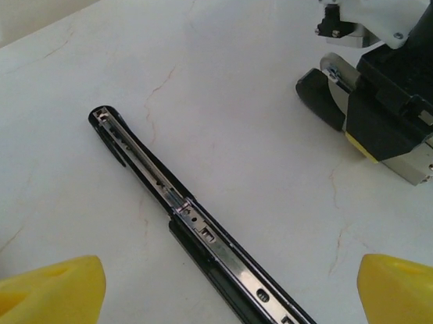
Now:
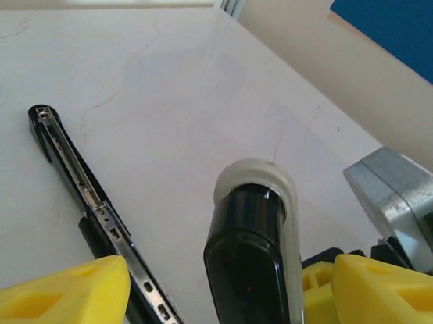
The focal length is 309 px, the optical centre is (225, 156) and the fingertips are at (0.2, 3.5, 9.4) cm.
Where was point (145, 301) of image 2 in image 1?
[262, 313]
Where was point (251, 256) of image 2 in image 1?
out of view
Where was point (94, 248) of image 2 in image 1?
[191, 255]
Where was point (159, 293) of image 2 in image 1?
[280, 302]
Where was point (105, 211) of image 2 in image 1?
[191, 210]
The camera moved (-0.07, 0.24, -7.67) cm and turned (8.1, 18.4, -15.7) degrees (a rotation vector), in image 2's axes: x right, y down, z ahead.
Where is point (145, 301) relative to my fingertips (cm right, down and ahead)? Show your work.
Match in image 1: (262, 313)
Lens distortion: small
Without the rotation = (262, 313) rotated by (-8.1, -18.4, 15.7) degrees = (105, 370)
Shift in y = 370 − 301 = 69 px
Pixels from centre = 370 − 156 = 214 px
Depth = (focal length × move down − pixels from centre × move ahead) / shift = (309 × 0.24 − 214 × (-7.67)) / 69 = (74.16 − (-1641.38)) / 69 = 1715.54 / 69 = 24.9 cm
Right of the camera ≈ -6.5 cm
Down from the camera ≈ 11.8 cm
From the fingertips = (right, down, depth) − fingertips = (-6.5, 11.8, 24.9) − (0.2, 3.5, 9.4) = (-6.7, 8.3, 15.5) cm
Between the fingers? no
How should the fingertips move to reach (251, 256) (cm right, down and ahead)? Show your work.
Match in image 1: out of view, so can't triangulate
Estimated depth ≈ 9.9 cm
Right of the camera = (x − centre x) × depth / focal length = (251 − 225) × 9.9 / 309 = 0.8 cm
Down from the camera = (y − centre y) × depth / focal length = (256 − 156) × 9.9 / 309 = 3.2 cm
From the fingertips = (right, down, depth) − fingertips = (0.8, 3.2, 9.9) − (0.2, 3.5, 9.4) = (0.6, -0.3, 0.5) cm
Between the fingers? maybe
